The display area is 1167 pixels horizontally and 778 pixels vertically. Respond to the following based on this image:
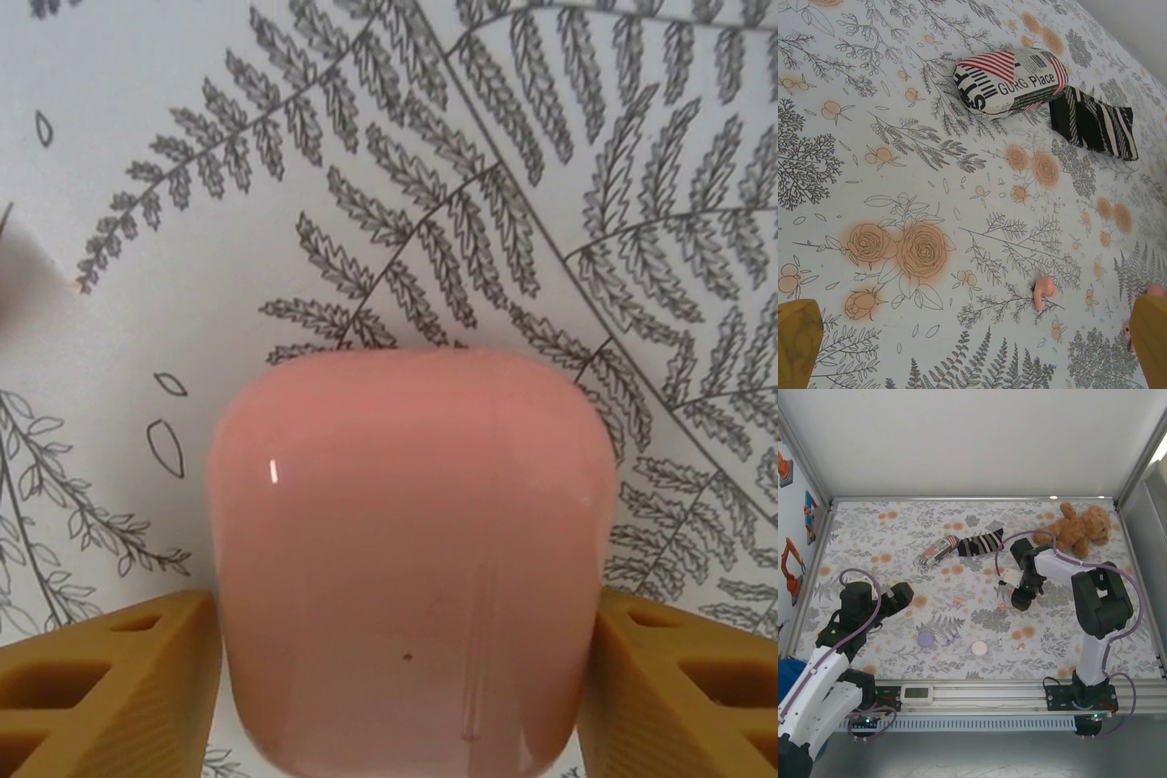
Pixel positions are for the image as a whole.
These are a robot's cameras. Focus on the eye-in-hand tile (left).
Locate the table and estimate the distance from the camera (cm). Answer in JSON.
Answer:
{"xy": [357, 132], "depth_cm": 6.7}

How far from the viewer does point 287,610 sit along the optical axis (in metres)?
0.07

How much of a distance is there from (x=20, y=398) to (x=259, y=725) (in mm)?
51

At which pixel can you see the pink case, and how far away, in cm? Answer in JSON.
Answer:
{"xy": [412, 488], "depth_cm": 6.3}

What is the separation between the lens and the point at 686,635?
0.07m

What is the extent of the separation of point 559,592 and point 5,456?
7.2 centimetres

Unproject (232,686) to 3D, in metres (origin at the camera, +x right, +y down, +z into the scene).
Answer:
(-0.020, 0.038, 0.082)

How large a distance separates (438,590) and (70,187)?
5.9 cm

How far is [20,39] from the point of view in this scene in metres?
0.06

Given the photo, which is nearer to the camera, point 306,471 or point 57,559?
point 306,471

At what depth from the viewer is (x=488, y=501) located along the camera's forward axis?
63 millimetres

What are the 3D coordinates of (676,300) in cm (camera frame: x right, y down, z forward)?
(3.4, -1.0, 7.4)

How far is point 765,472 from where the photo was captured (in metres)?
0.08

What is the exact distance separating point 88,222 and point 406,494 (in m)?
0.05

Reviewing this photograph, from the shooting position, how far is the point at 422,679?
0.07 m

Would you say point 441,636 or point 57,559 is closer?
point 441,636

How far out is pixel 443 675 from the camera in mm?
71

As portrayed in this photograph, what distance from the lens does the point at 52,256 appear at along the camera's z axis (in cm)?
7.3
